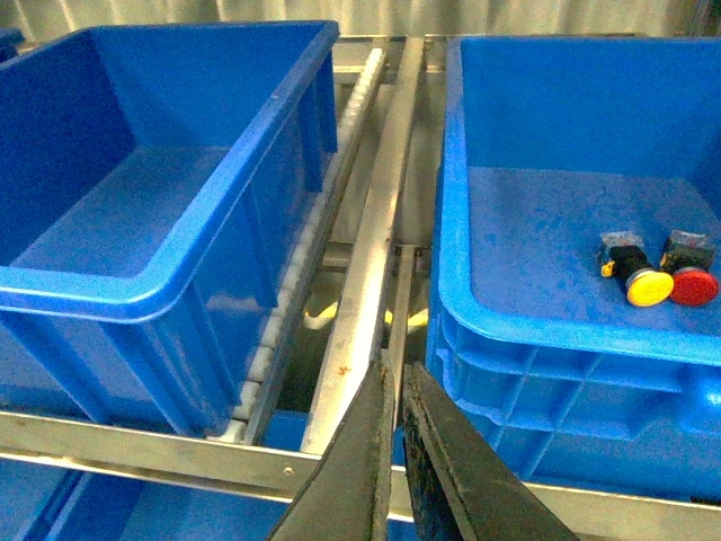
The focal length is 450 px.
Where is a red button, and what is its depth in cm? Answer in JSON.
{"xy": [694, 286], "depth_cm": 40.2}
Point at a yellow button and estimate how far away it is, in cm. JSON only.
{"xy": [651, 286], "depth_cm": 40.6}
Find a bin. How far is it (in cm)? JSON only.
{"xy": [166, 152], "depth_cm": 70.2}
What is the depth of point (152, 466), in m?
0.363
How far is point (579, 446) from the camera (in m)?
0.251
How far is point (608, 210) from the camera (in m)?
0.535
